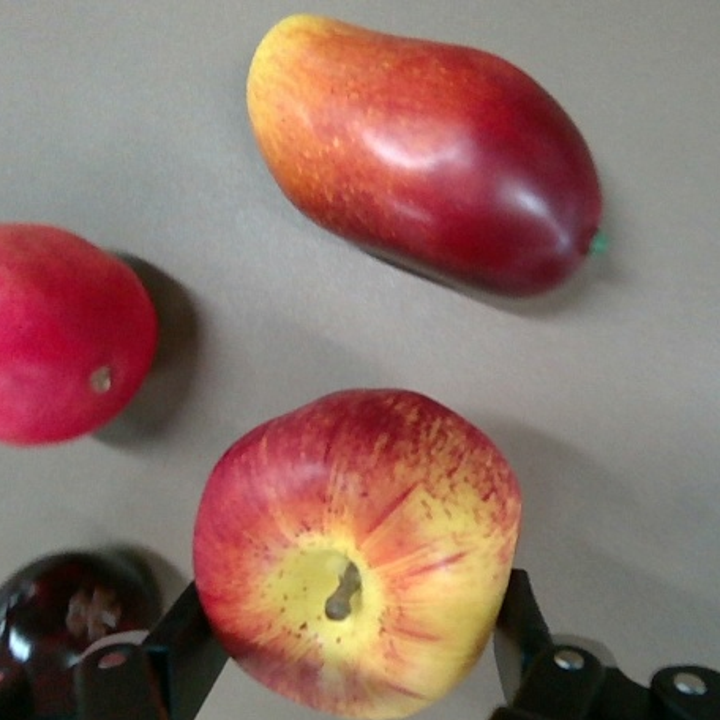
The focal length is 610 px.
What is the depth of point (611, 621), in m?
0.218
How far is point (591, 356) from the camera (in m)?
0.213
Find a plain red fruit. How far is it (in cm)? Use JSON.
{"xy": [19, 332], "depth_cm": 18.2}
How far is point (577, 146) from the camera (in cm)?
17.2
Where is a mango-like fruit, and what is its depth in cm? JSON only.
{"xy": [427, 150], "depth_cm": 16.4}
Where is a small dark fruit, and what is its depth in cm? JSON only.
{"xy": [65, 608], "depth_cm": 20.8}
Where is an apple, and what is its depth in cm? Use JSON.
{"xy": [360, 555], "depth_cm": 11.7}
